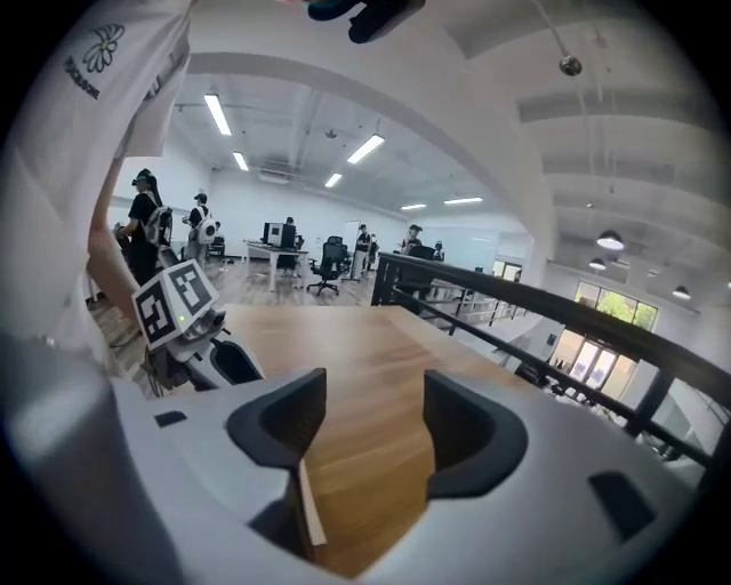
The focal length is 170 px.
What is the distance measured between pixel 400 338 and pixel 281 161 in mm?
6434

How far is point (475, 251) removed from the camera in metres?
4.53

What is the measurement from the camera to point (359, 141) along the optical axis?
3307mm

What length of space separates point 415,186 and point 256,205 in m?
5.42

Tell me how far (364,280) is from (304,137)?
13.876 feet

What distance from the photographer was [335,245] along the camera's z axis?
3.01 m

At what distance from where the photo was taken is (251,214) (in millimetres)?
4841

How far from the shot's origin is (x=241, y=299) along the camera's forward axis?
89.17 inches

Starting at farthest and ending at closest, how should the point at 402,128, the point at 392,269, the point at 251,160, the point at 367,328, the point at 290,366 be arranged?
the point at 251,160
the point at 402,128
the point at 392,269
the point at 367,328
the point at 290,366

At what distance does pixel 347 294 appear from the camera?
11.751 feet

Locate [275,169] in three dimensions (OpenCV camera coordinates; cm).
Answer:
(-314.3, -390.1, 464.2)

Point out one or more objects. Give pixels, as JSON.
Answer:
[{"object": "case", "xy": [305, 509]}]

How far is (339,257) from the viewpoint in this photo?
316.3cm

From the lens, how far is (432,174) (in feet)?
13.80

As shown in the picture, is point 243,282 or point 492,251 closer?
point 243,282

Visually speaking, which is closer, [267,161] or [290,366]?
[290,366]

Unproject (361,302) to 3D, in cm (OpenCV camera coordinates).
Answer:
(-17.0, 28.4, 321.7)

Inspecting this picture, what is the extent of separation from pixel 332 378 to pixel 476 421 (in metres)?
0.34
